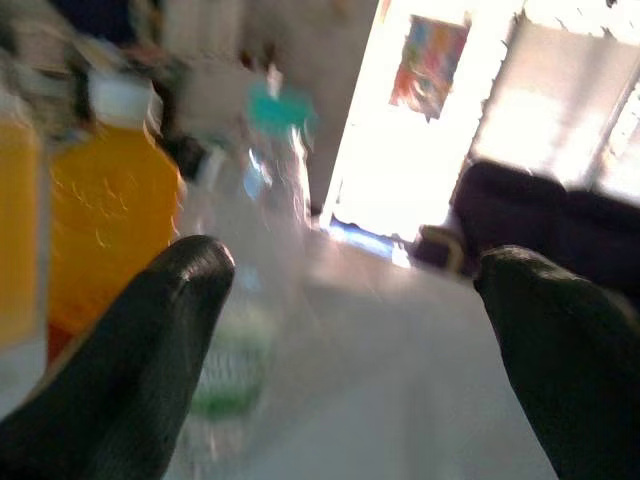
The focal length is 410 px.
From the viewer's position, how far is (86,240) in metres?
0.193

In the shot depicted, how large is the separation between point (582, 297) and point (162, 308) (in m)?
0.071

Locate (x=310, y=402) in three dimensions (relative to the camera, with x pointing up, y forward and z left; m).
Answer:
(-0.118, 0.284, 0.006)

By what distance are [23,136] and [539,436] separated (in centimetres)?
28.6

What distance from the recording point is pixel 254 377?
0.210 m

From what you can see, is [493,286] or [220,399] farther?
[220,399]

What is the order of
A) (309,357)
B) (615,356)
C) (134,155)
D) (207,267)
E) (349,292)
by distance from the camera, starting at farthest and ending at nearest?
(349,292) > (309,357) > (134,155) > (207,267) > (615,356)

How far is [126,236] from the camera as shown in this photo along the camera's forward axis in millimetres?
194

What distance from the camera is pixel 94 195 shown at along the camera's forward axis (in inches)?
7.36

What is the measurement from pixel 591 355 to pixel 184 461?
210 mm

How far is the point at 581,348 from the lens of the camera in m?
0.066

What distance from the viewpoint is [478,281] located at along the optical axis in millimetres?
102

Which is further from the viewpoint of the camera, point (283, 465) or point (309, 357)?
point (309, 357)

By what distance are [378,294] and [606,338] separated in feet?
1.416

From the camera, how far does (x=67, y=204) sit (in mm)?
189

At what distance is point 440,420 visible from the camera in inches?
11.95

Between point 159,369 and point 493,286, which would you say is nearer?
point 159,369

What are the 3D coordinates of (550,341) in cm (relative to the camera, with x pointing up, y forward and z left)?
(-1.9, 7.2, -4.2)

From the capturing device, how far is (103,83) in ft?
0.586

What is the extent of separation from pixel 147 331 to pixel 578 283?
0.075 metres

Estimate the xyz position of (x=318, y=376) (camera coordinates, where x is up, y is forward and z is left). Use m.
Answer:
(-0.109, 0.312, 0.000)

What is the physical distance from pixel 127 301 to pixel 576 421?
79 mm

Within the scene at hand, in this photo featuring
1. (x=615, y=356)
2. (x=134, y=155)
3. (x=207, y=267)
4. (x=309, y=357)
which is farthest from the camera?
(x=309, y=357)
